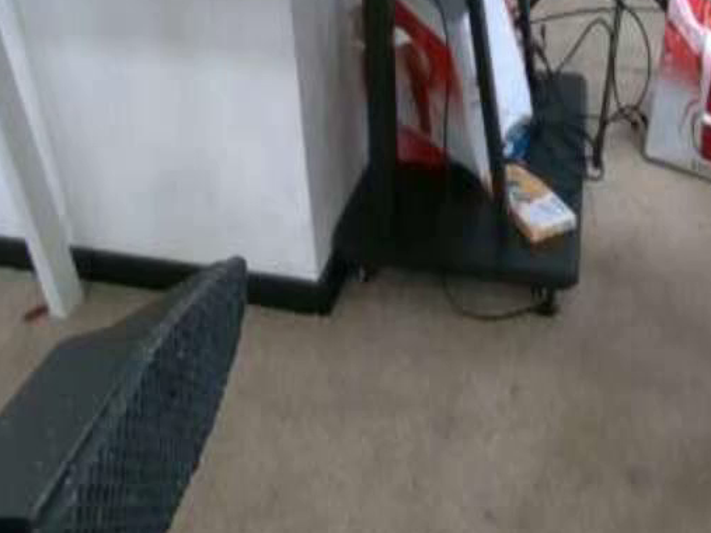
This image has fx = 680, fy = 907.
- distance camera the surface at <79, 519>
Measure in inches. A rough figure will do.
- 3 inches
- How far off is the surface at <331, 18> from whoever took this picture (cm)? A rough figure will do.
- 109 centimetres
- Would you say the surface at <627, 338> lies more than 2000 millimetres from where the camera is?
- no
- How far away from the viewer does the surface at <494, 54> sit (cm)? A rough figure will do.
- 113 centimetres
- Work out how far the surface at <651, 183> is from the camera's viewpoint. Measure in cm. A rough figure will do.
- 137 centimetres
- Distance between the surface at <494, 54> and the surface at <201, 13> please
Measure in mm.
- 467 millimetres
